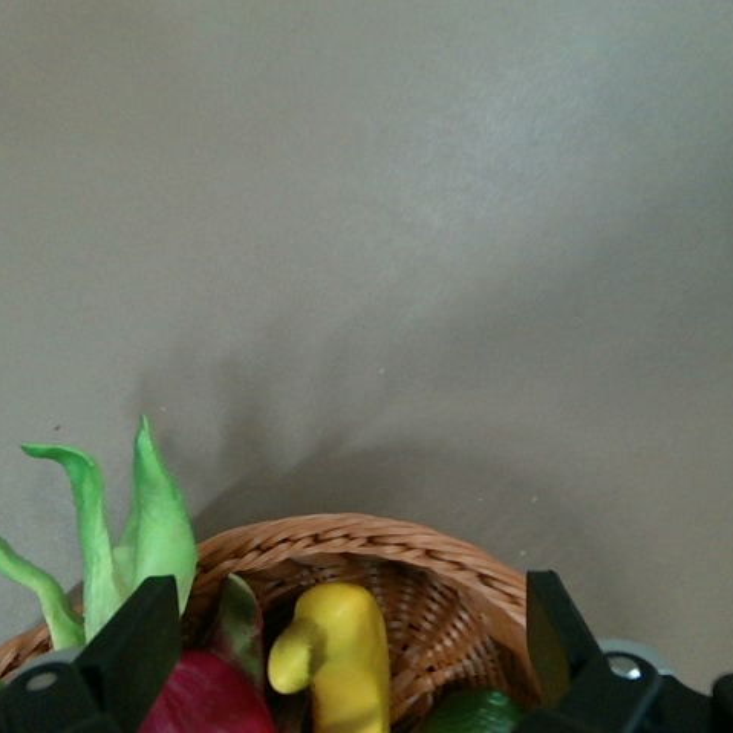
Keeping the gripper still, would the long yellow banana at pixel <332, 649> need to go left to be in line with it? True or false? False
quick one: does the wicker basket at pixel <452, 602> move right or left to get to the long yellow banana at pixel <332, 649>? Left
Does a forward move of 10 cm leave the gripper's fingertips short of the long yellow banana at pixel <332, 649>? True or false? False
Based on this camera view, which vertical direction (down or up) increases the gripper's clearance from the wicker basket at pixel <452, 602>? Up
